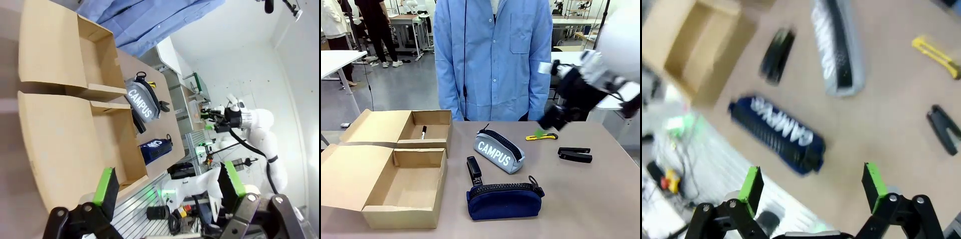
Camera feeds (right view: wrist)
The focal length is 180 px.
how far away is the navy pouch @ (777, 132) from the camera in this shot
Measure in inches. about 13.6 in
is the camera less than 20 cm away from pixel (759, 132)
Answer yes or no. no
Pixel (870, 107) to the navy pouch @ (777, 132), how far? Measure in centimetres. about 19.5 cm
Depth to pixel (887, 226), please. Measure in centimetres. about 7.2 cm
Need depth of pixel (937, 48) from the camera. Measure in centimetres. about 30.4 cm
